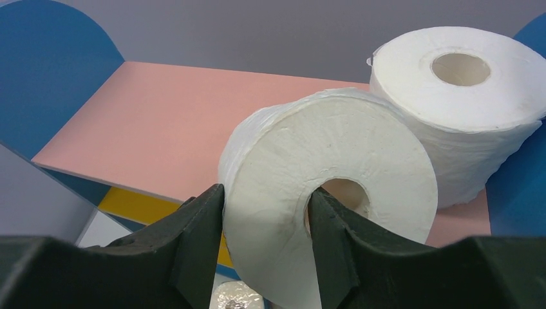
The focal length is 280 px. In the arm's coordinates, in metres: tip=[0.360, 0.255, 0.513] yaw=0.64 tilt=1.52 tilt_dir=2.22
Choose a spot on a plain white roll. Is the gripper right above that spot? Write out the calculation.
Plain white roll: pixel (317, 140)
Where the gripper would land: (265, 188)
Offset right in the image: about 0.029 m
Offset up in the image: about 0.005 m
Image right, in the arm's axes = (cos(yaw), sin(yaw)) = (cos(0.64), sin(0.64)) = (0.802, 0.597)
Image up, in the arm's axes = (-sin(yaw), cos(yaw)) = (-0.597, 0.802)
Move = offset right * image right + offset up * image up = 0.029 * (0.802, 0.597) + 0.005 * (-0.597, 0.802) = (0.020, 0.021) m
Target = tip + move = (0.360, 0.255) + (0.020, 0.021) = (0.380, 0.276) m
Distance to move = sqrt(0.020^2 + 0.021^2) = 0.029 m
Lined up (within 0.02 m)? 0.029 >= 0.02, so no
